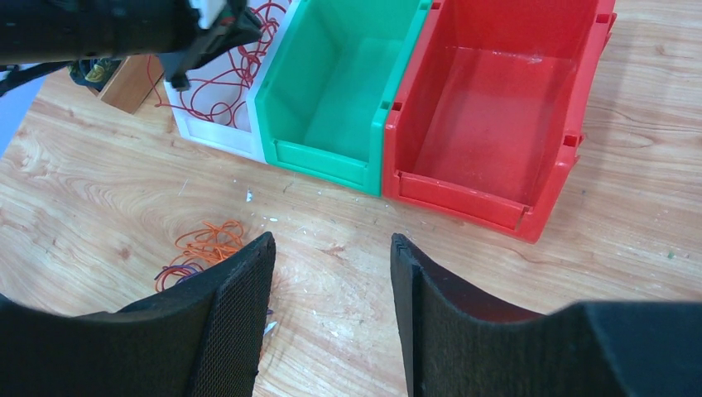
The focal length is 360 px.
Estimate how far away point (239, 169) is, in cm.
39.2
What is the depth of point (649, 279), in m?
0.244
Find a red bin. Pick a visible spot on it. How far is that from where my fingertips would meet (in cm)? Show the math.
Where the fingertips would meet: pixel (333, 243), depth: about 14.9 cm
Red bin: pixel (483, 136), depth: about 31.0 cm
Forward = object depth - fingertip depth = 31.0 - 14.9 = 16.1 cm
Right of the fingertips: about 12.5 cm
Down from the fingertips: about -7.2 cm
Distance = sqrt(forward^2 + right^2 + down^2) = sqrt(16.1^2 + 12.5^2 + (-7.2)^2) = 21.6 cm
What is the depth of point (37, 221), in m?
0.484
